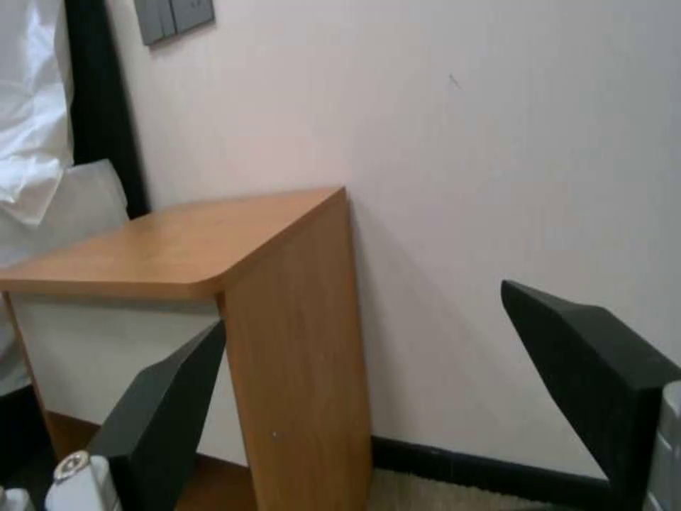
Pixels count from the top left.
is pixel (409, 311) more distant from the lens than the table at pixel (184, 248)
Yep
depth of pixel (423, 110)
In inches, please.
20.1 inches
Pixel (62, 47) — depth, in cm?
63.1 centimetres
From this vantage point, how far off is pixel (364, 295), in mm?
641 millimetres
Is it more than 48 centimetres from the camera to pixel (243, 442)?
Nope
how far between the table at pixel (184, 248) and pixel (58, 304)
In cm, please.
15.5 centimetres
